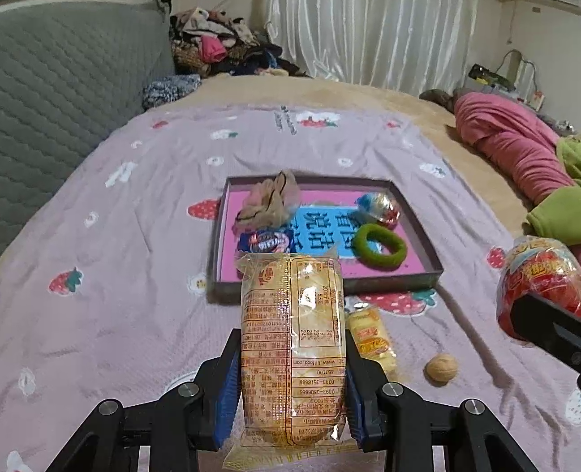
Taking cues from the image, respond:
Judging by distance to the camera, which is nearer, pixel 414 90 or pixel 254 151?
pixel 254 151

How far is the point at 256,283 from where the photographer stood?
11.1 centimetres

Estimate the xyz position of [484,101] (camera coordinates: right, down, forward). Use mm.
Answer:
(683, -505, 725)

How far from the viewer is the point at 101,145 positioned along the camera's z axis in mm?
615

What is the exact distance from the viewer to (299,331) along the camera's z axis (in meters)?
0.097

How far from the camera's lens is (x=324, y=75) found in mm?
2114

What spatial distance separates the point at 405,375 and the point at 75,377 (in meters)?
0.361

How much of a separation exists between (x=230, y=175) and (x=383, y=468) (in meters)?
0.506

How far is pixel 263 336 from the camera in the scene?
0.315ft

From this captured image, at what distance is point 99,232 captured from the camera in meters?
0.376

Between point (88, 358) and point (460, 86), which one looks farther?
point (460, 86)

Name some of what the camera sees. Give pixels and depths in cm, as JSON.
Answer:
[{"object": "yellow biscuit packet", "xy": [294, 353], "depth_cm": 9.1}, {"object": "bed", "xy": [74, 317], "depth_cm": 25.9}]

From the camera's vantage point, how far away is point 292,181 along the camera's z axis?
41.2 cm

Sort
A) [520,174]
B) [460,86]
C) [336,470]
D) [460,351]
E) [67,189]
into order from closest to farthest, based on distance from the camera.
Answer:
[336,470]
[460,351]
[67,189]
[520,174]
[460,86]

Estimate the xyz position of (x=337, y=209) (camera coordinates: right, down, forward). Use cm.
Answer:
(7.9, -4.4, 45.8)

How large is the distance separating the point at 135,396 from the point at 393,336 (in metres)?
0.287

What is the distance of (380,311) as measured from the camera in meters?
0.316

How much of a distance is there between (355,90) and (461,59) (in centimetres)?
215.9
